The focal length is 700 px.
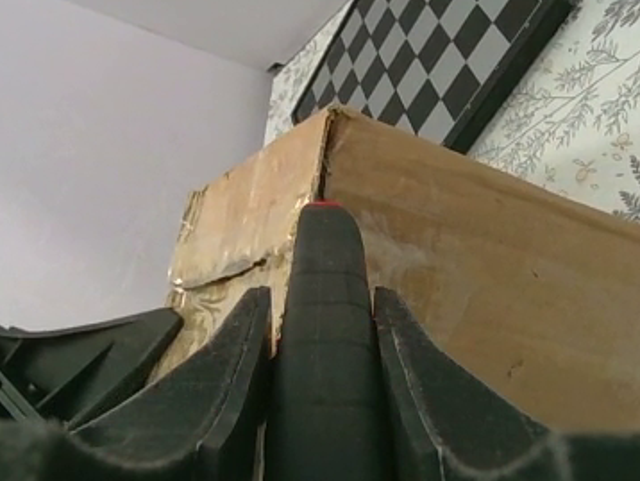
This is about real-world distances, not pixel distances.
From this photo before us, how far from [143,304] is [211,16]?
397 mm

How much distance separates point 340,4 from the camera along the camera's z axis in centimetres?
89.5

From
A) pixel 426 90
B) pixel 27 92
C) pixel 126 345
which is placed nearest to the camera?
pixel 126 345

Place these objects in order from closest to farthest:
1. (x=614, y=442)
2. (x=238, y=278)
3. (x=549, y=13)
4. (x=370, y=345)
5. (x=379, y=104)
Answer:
1. (x=614, y=442)
2. (x=370, y=345)
3. (x=238, y=278)
4. (x=549, y=13)
5. (x=379, y=104)

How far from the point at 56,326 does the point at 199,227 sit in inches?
22.15

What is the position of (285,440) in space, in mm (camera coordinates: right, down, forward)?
(-5, 27, 96)

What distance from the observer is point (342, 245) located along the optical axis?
0.473ft

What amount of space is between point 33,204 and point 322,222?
0.784 m

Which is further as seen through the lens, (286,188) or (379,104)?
(379,104)

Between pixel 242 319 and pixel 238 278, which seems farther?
pixel 238 278

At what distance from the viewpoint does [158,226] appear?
0.926m

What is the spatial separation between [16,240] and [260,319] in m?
0.792

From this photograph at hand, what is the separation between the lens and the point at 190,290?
34.2 centimetres

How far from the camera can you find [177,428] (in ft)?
0.260

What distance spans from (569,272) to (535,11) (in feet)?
0.861

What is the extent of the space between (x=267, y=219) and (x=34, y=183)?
69.2 cm

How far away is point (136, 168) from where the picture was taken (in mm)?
931

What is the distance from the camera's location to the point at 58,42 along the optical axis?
0.924 metres

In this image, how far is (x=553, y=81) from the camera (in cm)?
46.9

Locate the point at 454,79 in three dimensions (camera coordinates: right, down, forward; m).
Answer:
(0.105, -0.125, 0.541)

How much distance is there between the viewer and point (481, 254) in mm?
256

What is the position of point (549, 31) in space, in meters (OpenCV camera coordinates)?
(0.158, -0.144, 0.474)

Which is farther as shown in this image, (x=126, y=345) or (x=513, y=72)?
(x=513, y=72)
